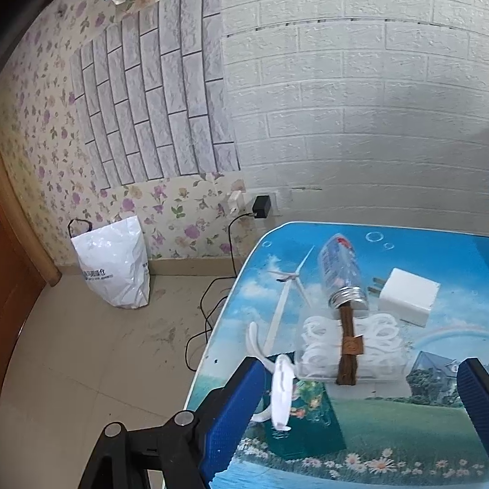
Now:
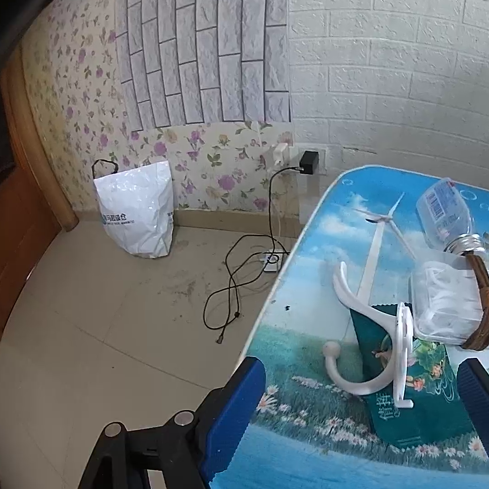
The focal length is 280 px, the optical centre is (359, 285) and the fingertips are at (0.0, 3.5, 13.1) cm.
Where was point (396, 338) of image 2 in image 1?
[273, 383]
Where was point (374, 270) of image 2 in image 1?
[277, 325]
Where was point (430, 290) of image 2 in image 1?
[307, 341]
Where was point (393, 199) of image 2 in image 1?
[302, 255]
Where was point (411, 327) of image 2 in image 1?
[291, 372]
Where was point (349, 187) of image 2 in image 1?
[268, 249]
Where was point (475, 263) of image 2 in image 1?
[343, 315]
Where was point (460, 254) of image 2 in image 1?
[338, 306]
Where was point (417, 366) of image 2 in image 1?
[299, 400]
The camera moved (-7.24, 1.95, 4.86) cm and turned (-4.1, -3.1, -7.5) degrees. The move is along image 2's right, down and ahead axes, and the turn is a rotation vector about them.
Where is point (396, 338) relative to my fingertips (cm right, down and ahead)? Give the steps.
In image 1: (273, 383)
Lens distortion: too large to triangulate
Depth ≈ 13.2 cm
Right of the camera = (x - centre x) · depth / focal length = (396 - 359) · 13.2 / 280 = 1.7 cm
Down from the camera = (y - centre y) · depth / focal length = (338 - 285) · 13.2 / 280 = 2.5 cm
From the fingertips = (right, down, depth) - fingertips = (1.7, 2.5, 13.2) - (0.0, 3.5, 13.1) = (1.7, -1.0, 0.1) cm
Would closing now pinch that exact spot? yes
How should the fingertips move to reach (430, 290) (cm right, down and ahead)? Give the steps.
In image 1: (307, 341)
Lens distortion: small
With the camera's turn undone = (307, 341) rotated by (4.1, 3.1, 7.5) degrees = (318, 314)
Parallax in x = 318 - 430 = -112 px
Pixels from centre = 318 - 359 = -41 px
Depth = (focal length · move right - pixels from centre · move ahead) / parallax = (280 · (-7.24) - (-41) · 4.86) / (-112) = (-2027.2 - (-199.26)) / (-112) = -1827.94 / (-112) = 16.3 cm
Right of the camera = (x - centre x) · depth / focal length = (430 - 359) · 16.3 / 280 = 4.1 cm
Down from the camera = (y - centre y) · depth / focal length = (290 - 285) · 16.3 / 280 = 0.3 cm
From the fingertips = (right, down, depth) - fingertips = (4.1, 0.3, 16.3) - (0.0, 3.5, 13.1) = (4.1, -3.2, 3.2) cm
Would closing now pinch that exact spot? no
